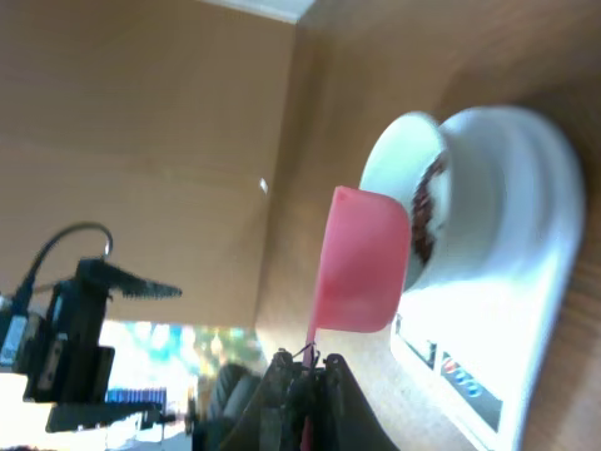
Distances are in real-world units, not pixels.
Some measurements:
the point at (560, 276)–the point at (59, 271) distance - 1.068 metres
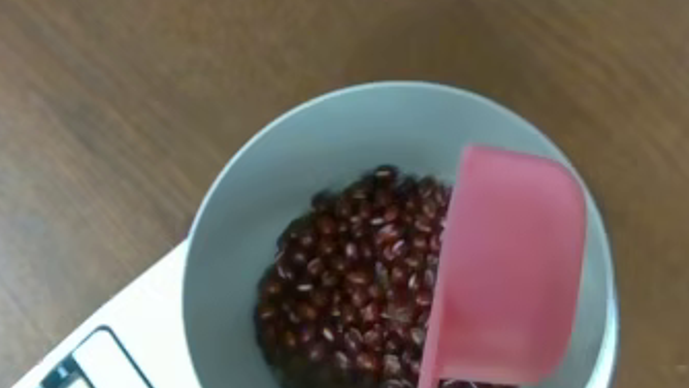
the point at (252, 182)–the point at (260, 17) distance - 0.137 metres
